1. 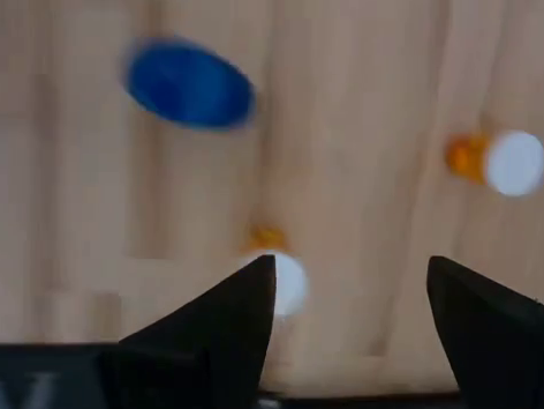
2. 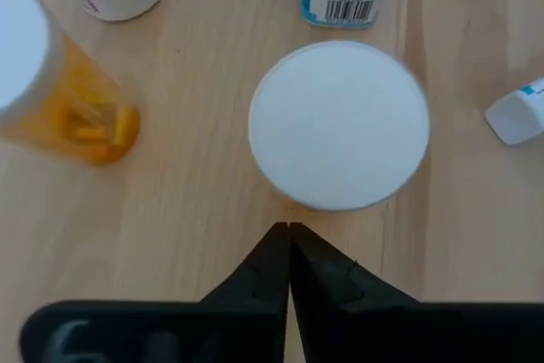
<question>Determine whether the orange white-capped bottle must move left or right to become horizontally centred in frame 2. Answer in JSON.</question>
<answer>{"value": "right"}</answer>
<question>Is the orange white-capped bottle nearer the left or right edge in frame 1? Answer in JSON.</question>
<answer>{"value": "right"}</answer>
